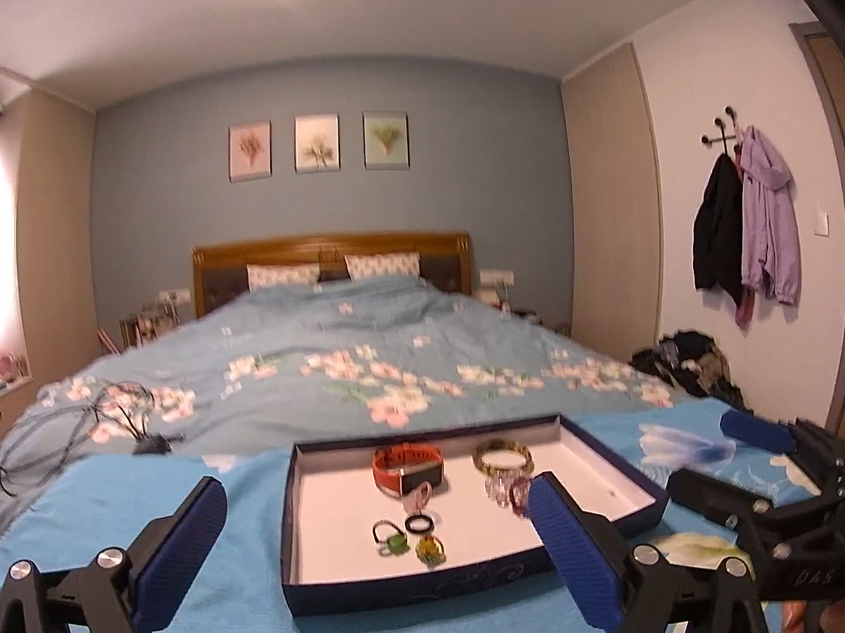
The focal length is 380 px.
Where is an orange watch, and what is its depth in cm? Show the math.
Pixel: (418, 469)
Edge pixels: (373, 477), (442, 460)
Size in pixels = √((442 − 373)² + (477 − 460)²) = 71 px
Real size ≈ 6.4 cm
Distance from the camera = focal length × real size ÷ size in pixels = 380 × 6.4 ÷ 71 = 34.3 cm
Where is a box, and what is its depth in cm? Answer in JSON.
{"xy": [333, 568], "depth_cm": 23.4}
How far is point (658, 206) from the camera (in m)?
1.468
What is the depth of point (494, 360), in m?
1.048
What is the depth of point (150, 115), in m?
1.874
